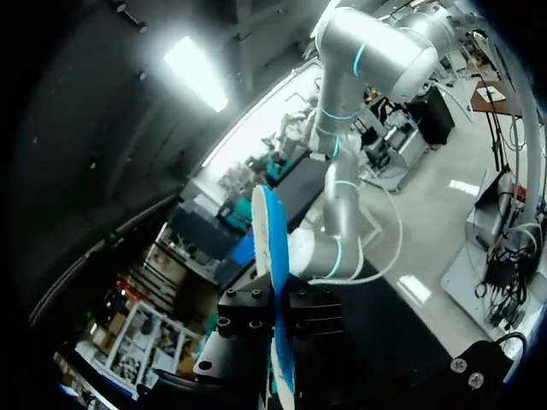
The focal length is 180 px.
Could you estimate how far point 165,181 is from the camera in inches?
174.33

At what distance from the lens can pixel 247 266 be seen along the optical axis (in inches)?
57.31

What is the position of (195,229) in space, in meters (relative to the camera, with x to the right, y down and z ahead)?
(-0.869, 0.199, 1.735)

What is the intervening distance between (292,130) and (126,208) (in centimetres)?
393.9

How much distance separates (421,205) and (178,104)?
12.779 feet

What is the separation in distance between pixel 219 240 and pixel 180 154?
151.16 inches

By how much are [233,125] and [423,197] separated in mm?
4566

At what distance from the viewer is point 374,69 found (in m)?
0.167

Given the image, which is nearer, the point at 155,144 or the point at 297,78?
the point at 155,144

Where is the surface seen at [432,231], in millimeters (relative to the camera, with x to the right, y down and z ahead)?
(1124, 152, 957)

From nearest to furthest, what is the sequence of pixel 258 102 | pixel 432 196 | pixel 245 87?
pixel 432 196
pixel 245 87
pixel 258 102

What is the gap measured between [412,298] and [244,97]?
16.743 feet

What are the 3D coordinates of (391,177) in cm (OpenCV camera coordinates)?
(118.8, -34.7, 161.4)

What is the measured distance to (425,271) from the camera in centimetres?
84.2

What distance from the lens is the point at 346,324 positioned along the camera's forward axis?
1.365 ft

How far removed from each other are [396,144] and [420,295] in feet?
4.456

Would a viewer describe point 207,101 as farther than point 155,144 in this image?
No

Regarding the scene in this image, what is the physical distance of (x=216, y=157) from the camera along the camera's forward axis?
4.808m

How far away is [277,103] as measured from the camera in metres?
4.270

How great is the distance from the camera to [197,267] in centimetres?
395.2

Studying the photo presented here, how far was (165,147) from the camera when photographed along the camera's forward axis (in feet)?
10.987

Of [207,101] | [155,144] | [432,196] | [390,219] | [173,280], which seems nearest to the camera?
[432,196]

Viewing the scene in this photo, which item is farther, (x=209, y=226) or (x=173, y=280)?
(x=173, y=280)
